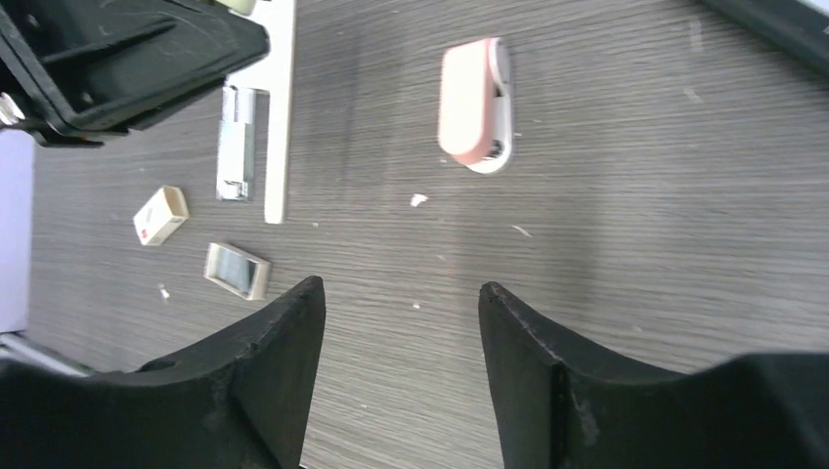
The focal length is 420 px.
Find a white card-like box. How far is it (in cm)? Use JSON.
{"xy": [162, 214], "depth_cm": 36.4}
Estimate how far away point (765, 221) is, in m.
0.17
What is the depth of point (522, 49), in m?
0.22
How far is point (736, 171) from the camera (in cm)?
17.4
